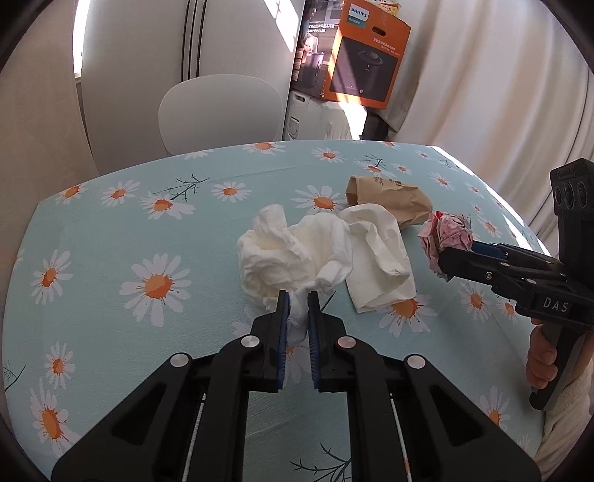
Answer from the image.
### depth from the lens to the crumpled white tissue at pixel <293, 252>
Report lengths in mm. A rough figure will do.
124

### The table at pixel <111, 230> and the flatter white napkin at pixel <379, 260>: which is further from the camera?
table

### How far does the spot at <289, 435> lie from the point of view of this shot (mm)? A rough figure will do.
95

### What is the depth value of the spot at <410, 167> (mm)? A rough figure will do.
386

